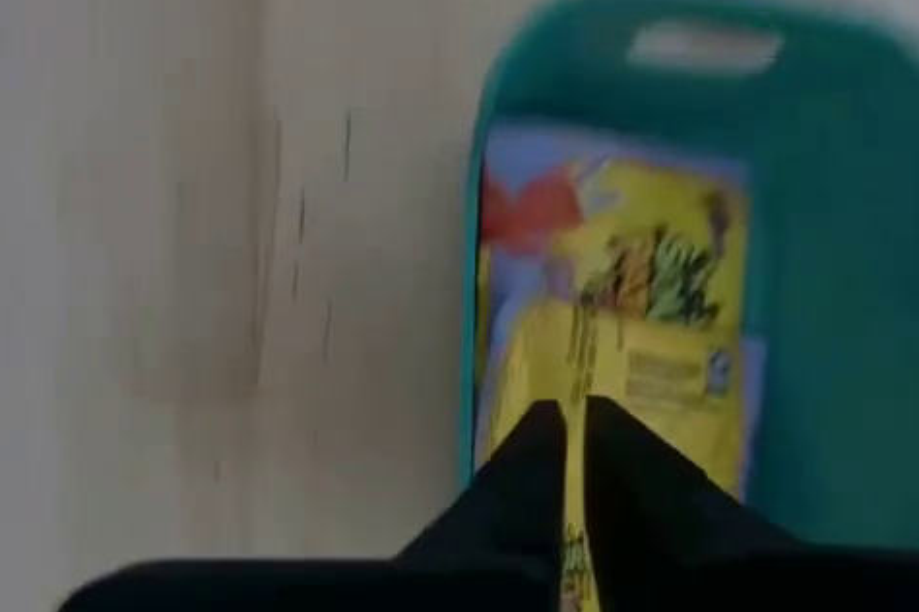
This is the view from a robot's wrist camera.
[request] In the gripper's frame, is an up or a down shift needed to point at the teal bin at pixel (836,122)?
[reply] To aim directly at the teal bin at pixel (836,122), the end effector must shift, in its own frame, up.
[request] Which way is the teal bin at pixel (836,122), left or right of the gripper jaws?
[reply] For alignment with the teal bin at pixel (836,122), the direction of travel is right.
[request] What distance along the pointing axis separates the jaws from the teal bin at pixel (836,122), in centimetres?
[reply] Moving straight along its axis, the tool tip reaches the level of the teal bin at pixel (836,122) after 5.9 cm.
